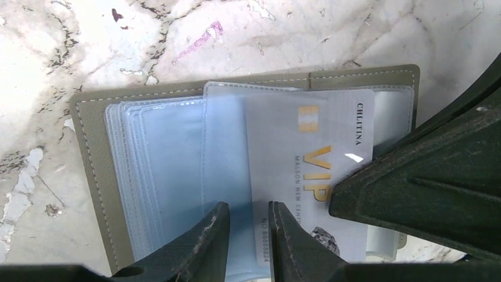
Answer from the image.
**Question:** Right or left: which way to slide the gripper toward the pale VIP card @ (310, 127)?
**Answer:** The pale VIP card @ (310, 127) lies to the gripper's right.

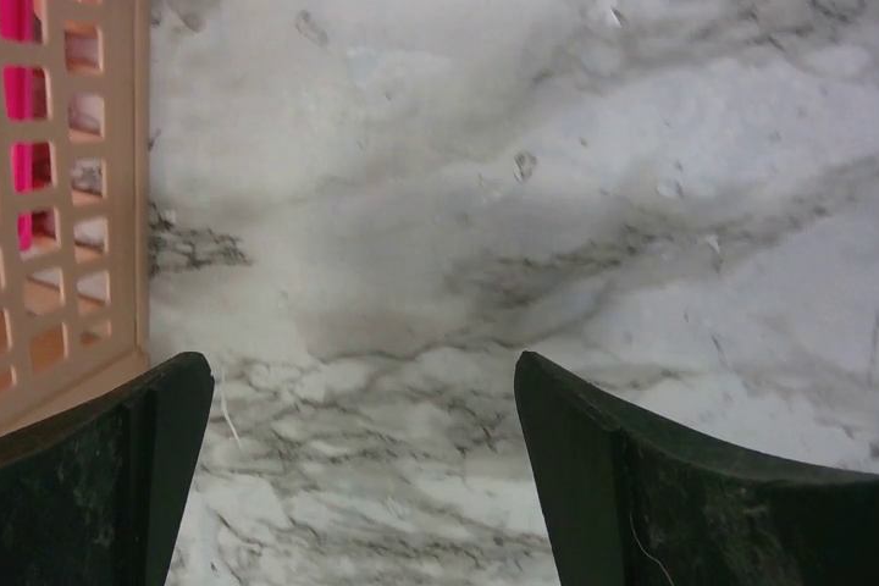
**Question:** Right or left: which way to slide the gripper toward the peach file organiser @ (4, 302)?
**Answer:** The peach file organiser @ (4, 302) lies to the gripper's left.

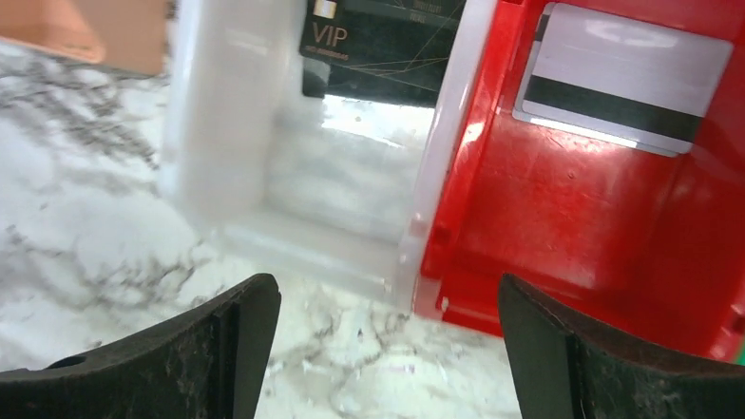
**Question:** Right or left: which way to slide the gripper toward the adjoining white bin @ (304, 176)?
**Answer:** The adjoining white bin @ (304, 176) lies to the gripper's left.

